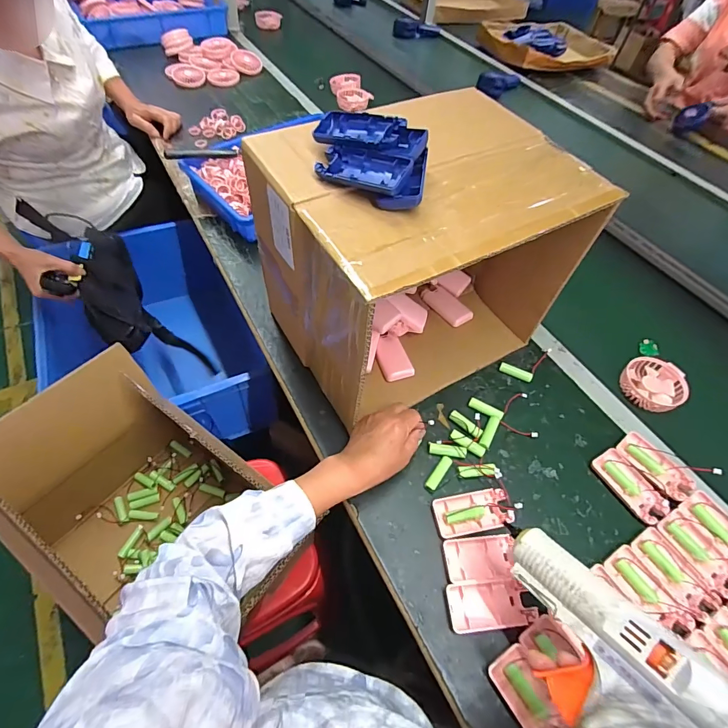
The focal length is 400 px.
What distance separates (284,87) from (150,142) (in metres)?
0.416

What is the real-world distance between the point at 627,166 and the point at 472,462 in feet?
3.769

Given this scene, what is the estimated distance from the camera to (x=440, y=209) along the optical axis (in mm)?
403

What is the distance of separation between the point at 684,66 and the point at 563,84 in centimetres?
34.5

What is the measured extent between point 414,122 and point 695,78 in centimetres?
131.3

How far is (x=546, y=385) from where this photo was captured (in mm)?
613

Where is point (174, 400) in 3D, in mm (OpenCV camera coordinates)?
(-340, 66, 720)

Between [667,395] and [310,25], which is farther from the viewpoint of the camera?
[310,25]

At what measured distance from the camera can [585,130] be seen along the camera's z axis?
123.2 cm

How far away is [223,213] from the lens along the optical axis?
766 mm

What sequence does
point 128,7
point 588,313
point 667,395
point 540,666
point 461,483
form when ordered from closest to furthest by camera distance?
1. point 540,666
2. point 461,483
3. point 667,395
4. point 588,313
5. point 128,7

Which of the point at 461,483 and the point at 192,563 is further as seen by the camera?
the point at 461,483

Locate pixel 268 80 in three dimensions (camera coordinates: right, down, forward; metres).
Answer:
(-0.273, -0.812, 1.145)

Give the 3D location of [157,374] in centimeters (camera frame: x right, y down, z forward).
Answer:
(-52.3, 2.7, 101.3)

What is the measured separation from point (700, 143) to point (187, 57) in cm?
149.3

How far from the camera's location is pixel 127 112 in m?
0.942

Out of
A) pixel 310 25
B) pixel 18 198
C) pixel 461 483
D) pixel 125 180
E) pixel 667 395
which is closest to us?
pixel 461 483

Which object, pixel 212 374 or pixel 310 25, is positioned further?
pixel 310 25

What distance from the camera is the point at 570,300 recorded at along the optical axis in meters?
1.103

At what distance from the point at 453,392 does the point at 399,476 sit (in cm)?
15.4

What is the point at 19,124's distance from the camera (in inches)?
28.58

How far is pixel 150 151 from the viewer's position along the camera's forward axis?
1.003 meters

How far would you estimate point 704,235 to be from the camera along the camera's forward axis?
40.91 inches
